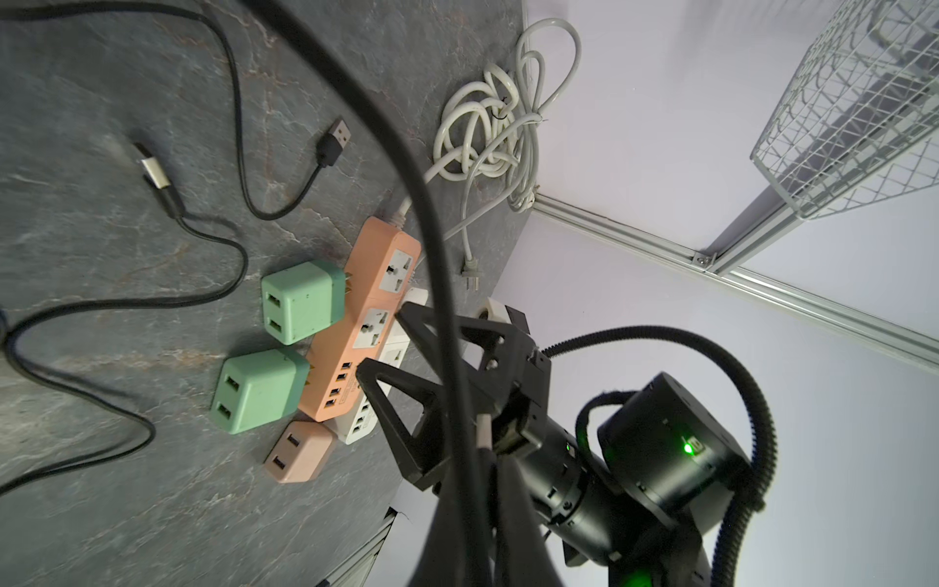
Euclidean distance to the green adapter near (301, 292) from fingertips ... 0.163 m
